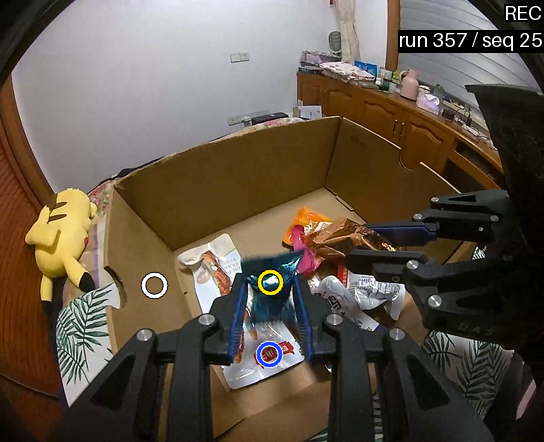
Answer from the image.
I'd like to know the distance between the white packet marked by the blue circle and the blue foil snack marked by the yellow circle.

9.9 centimeters.

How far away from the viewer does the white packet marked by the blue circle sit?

16.4 centimeters.

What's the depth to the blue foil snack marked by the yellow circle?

11.3 centimeters.

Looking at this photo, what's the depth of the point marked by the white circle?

16.0 centimeters.

